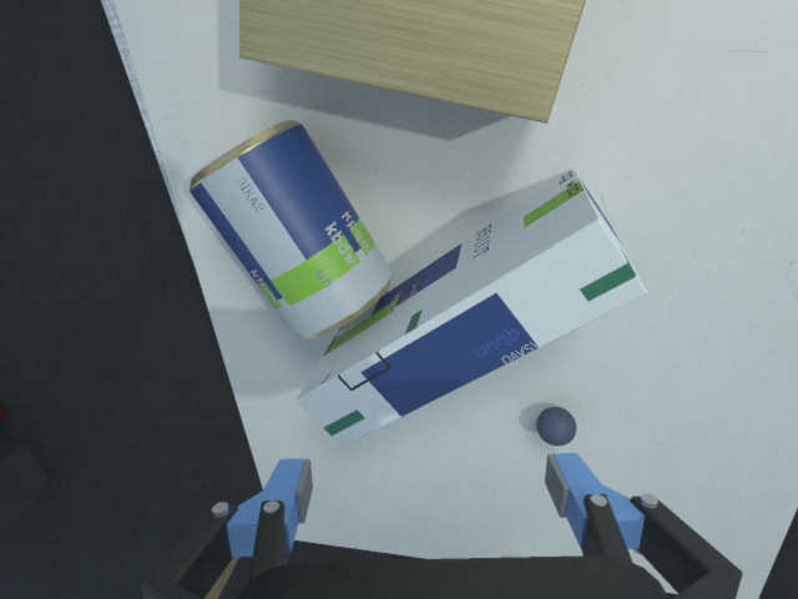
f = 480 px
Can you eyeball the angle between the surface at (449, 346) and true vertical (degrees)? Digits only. 90
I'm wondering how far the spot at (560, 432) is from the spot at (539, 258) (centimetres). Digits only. 17.3
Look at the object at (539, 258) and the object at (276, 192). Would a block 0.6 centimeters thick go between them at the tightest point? yes
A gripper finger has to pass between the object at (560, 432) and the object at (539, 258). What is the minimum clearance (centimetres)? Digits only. 9.5
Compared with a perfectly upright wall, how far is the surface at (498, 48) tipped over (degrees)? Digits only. 90
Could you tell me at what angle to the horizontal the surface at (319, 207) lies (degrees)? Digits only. 60
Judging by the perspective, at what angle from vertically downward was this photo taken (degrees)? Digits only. 30
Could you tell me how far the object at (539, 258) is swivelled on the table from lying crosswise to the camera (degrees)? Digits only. 40
